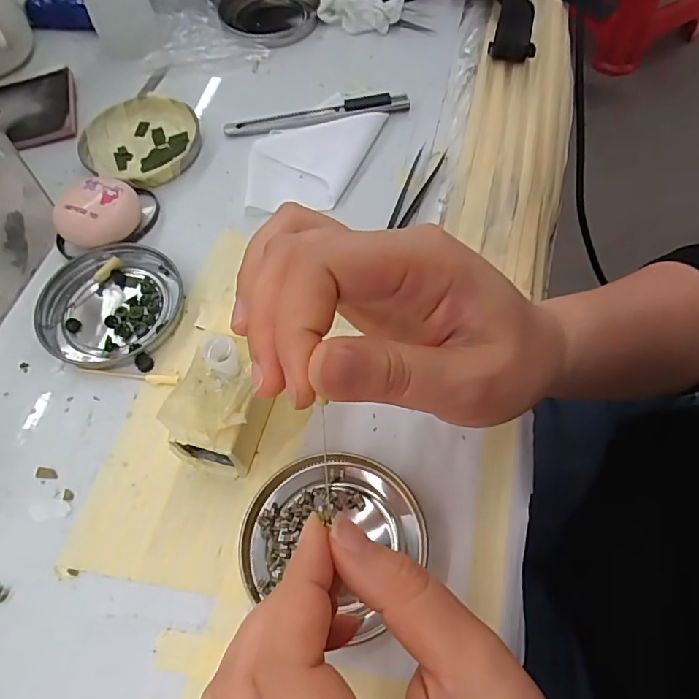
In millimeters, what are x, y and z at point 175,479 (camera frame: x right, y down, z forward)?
(-84, 63, 241)

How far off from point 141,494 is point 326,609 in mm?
142

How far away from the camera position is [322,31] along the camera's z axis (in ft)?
1.354

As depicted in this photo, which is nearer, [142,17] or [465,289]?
[465,289]

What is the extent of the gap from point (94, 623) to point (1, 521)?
6.9cm

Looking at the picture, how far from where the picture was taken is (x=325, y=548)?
14.4cm

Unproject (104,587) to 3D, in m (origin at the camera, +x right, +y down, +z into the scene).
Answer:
(-0.108, 0.106, 0.219)

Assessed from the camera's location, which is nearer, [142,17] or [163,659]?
[163,659]

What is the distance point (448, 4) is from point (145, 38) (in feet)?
0.784

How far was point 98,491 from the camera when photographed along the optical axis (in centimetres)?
24.1

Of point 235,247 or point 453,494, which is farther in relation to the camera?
point 235,247

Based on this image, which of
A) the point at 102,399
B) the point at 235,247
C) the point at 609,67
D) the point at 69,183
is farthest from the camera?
the point at 609,67

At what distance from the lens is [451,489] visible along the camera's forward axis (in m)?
0.227

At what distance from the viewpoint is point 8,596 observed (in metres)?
0.219

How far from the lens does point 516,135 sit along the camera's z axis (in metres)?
0.337

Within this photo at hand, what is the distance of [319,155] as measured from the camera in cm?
33.8

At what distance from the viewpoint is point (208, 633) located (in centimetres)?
20.8

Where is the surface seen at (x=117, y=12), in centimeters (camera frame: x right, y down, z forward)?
(-17.0, -24.6, 39.2)

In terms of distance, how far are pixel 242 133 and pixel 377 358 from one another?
27.0cm

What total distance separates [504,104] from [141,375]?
0.292m

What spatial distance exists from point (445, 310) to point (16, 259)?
265mm

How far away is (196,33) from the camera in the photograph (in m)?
0.409

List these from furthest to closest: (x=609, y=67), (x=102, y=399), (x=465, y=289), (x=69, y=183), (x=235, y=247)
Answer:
(x=609, y=67)
(x=69, y=183)
(x=235, y=247)
(x=102, y=399)
(x=465, y=289)
